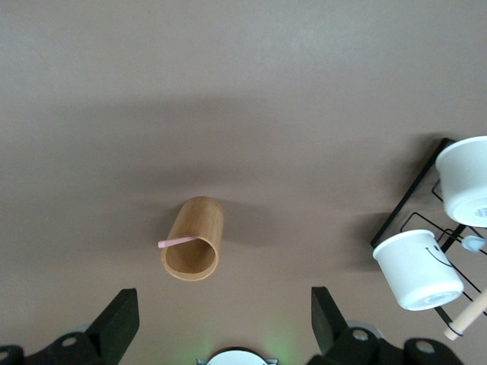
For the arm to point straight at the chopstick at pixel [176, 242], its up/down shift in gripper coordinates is 4.9 centimeters down.
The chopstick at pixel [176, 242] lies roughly 25.6 centimeters from the fingertips.
